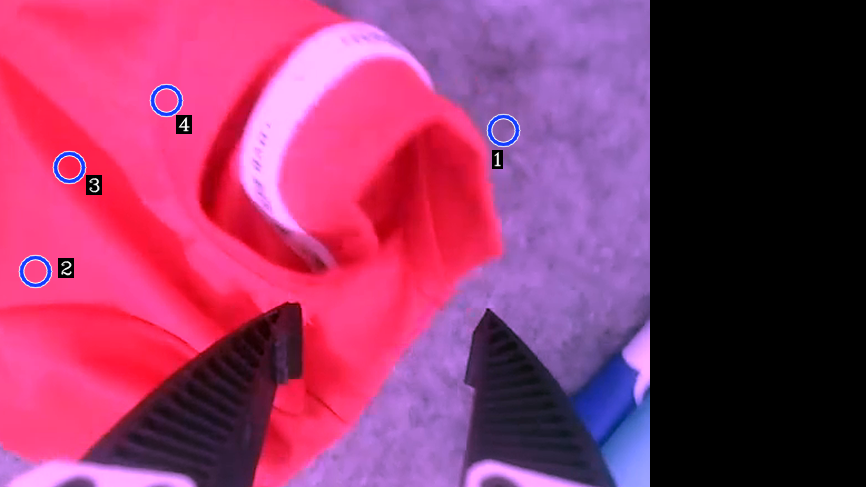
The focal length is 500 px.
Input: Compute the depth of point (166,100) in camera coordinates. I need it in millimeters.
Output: 129
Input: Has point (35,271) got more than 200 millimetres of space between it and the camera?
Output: No
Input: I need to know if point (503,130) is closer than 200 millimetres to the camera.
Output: Yes
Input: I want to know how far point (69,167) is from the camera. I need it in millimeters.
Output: 141
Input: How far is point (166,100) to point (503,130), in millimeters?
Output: 86
